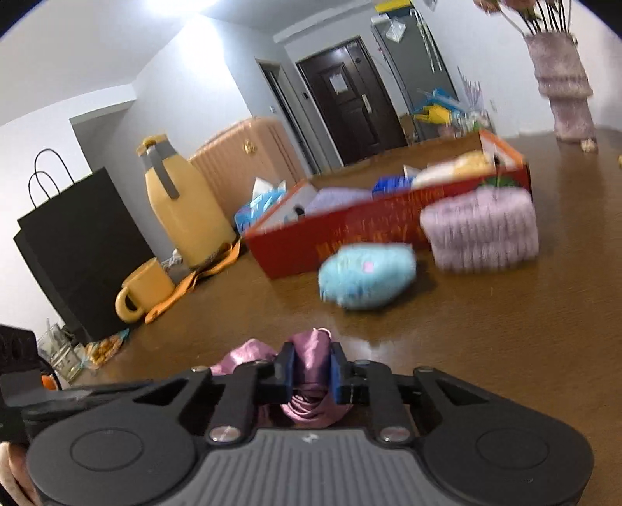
what is distance of the pink satin cloth at pixel column 311, row 350 to the camera
Use mm.
Answer:
132 millimetres
Camera-to-yellow jug at pixel column 183, row 210 range in mm?
Answer:
567 millimetres
closest to cam between the surface at column 321, row 51 and the black paper bag at pixel column 77, row 249?
Answer:
The black paper bag at pixel column 77, row 249
How far is the surface at column 321, row 51 away from the yellow mug at pixel column 146, row 290 in mm?
Answer:
4789 millimetres
Of the two, the yellow mug at pixel column 146, row 290 and the surface at column 299, row 305, which one is farther back?
Answer:
The yellow mug at pixel column 146, row 290
From this vantage point, how far off is the surface at column 91, row 116 in mm?
Answer:
2383 millimetres
Tell me the distance from the viewpoint to the surface at column 167, row 73. Use mm.
Answer:
2561 millimetres
Looking at this photo, what's the depth of the surface at column 545, row 297 in mm?
Answer:
156 millimetres
